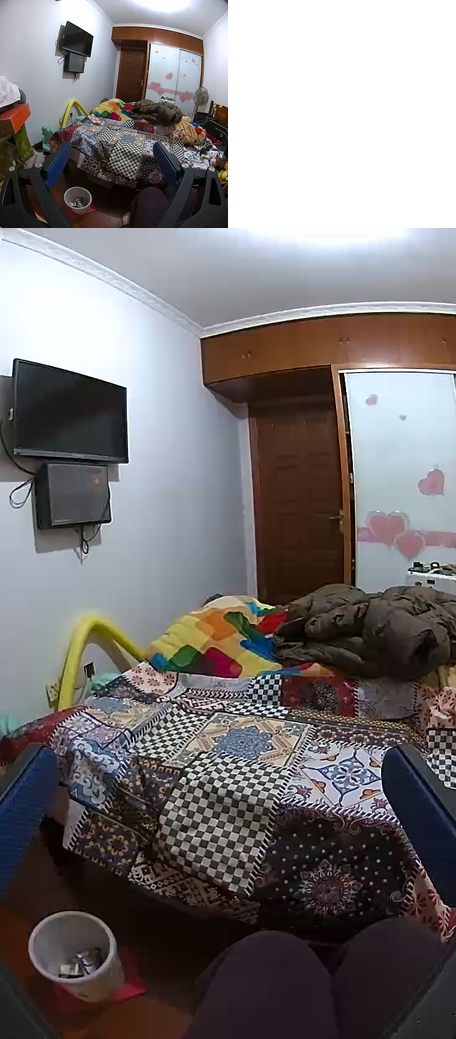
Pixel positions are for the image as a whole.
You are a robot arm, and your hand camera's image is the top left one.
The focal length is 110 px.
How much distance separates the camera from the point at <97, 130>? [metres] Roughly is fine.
Approximately 0.83 metres.
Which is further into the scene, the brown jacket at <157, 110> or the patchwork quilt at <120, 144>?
The brown jacket.
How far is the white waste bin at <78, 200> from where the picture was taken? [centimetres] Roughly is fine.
Approximately 60 centimetres.
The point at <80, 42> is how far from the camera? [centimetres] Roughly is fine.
Approximately 133 centimetres.
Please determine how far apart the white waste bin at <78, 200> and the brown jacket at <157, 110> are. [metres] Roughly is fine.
Approximately 1.07 metres.
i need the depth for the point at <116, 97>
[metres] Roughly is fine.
Approximately 3.55 metres.
